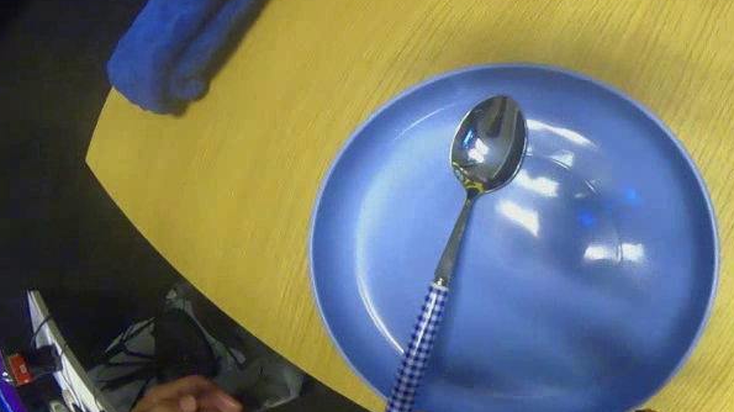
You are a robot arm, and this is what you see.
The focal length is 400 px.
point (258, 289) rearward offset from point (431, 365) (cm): 7.9
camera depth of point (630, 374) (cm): 15.2
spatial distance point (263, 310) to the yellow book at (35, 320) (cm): not found
